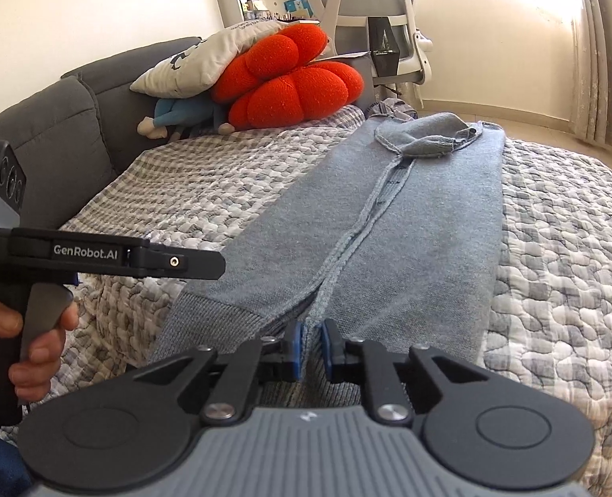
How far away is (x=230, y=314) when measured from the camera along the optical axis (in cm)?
18.6

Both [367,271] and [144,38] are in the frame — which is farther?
[144,38]

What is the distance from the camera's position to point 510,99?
159.3 cm

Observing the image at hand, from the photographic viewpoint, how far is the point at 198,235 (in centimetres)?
31.4

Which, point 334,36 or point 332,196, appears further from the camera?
point 334,36

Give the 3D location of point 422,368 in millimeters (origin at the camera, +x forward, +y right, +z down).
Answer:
(72, 32, 33)

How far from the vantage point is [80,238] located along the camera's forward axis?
111mm

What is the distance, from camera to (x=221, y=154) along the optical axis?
0.592m

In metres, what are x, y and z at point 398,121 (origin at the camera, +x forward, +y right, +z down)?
(0.477, 0.165, -0.227)

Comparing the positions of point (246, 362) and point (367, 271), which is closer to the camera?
point (246, 362)

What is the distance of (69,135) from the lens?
563 millimetres

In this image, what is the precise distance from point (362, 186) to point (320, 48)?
608 mm

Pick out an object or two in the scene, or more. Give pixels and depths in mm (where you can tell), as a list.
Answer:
- grey headboard [65,122]
- sweater [423,237]: 213 mm
- office chair [400,2]

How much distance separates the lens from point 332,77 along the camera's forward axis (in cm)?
59.8

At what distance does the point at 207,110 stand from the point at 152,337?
0.752 metres

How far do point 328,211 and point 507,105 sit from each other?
226.4 centimetres

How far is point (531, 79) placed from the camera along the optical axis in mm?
1395

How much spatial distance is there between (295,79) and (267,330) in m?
0.617
